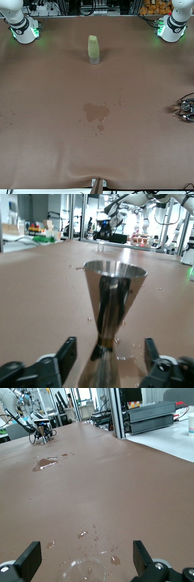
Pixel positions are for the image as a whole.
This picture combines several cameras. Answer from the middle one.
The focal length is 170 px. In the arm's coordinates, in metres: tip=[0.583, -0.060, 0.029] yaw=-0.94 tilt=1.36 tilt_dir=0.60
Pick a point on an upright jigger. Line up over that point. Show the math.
Upright jigger: pixel (113, 310)
Going straight down, the gripper lands at: (107, 374)
Gap right in the picture ≈ -0.002 m
Gap up in the picture ≈ -0.028 m (measured parallel to the ground, though from here the point appears above the landing spot)
Picture right, in the arm's axes = (cos(yaw), sin(yaw)) = (cos(-0.94), sin(-0.94)) = (0.590, -0.808)
Picture up, in the arm's axes = (-sin(yaw), cos(yaw)) = (0.808, 0.590)
Move = gap right · picture right + gap up · picture up = -0.002 · (0.590, -0.808) + (-0.028) · (0.808, 0.590) = (-0.024, -0.015) m
New position = tip + move = (0.583, -0.060) + (-0.024, -0.015) = (0.559, -0.075) m
Length of the move = √((-0.024)² + (-0.015)²) = 0.028 m
Already lined up (within 0.02 m)? 0.028 ≥ 0.02, so no
